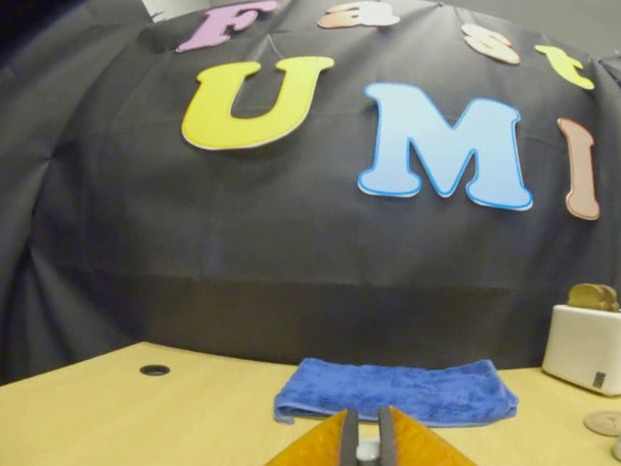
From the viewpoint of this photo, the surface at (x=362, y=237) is 56 cm away.
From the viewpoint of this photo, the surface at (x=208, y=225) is 61 cm away.
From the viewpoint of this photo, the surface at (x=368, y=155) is 60 cm away.
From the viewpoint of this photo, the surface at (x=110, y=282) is 61 cm away.
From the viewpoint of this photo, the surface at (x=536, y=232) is 52 cm away.
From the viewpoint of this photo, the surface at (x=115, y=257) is 61 cm away.
